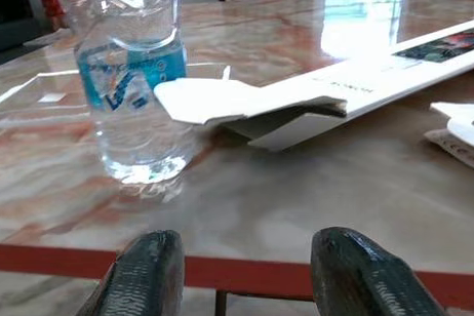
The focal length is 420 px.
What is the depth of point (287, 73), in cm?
38.5
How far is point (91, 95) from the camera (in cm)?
20.3
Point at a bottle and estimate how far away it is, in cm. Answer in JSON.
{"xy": [133, 51], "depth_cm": 18.8}
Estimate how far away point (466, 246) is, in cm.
16.4
